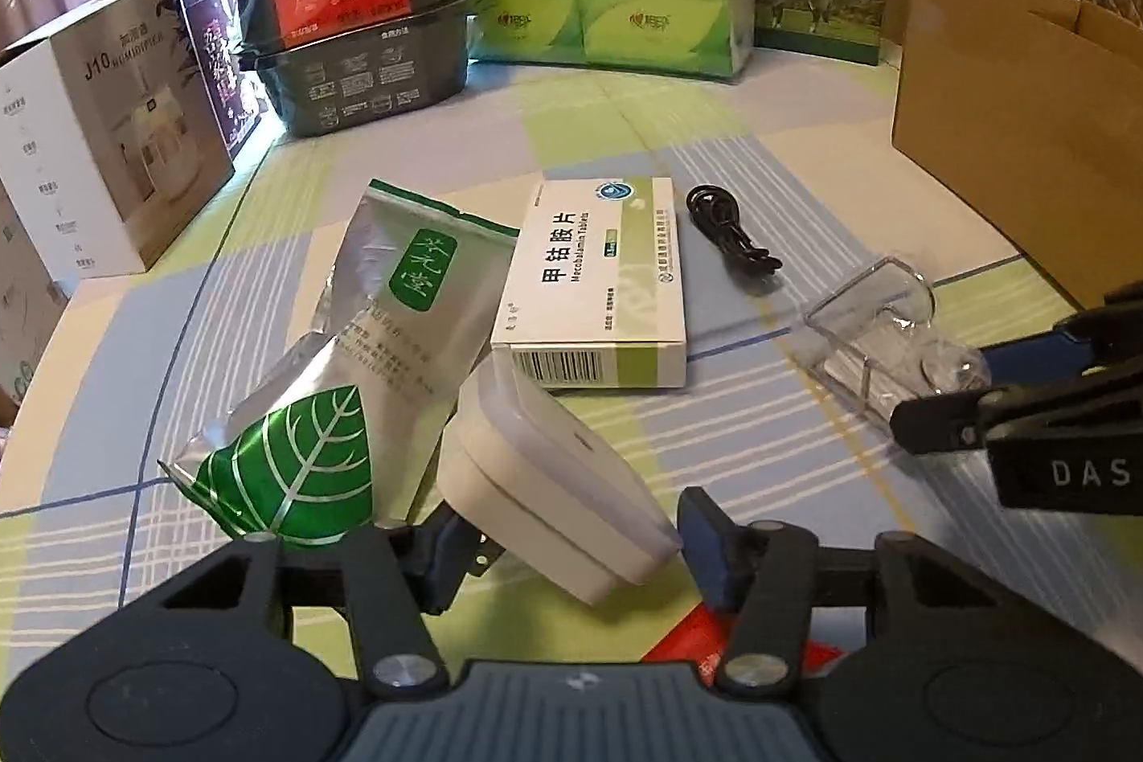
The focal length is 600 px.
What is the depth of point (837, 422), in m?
0.21
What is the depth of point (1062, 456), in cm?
10.0
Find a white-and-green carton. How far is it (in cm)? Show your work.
Pixel: (591, 311)
Endpoints: (505, 282), (681, 282)
Size in pixels = 681 - 505 = 176 px
Physical size ≈ 7.1 cm
Distance from the camera = focal length · physical size / size in pixels = 600 · 7.1 / 176 = 24.2 cm
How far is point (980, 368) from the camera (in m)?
0.18
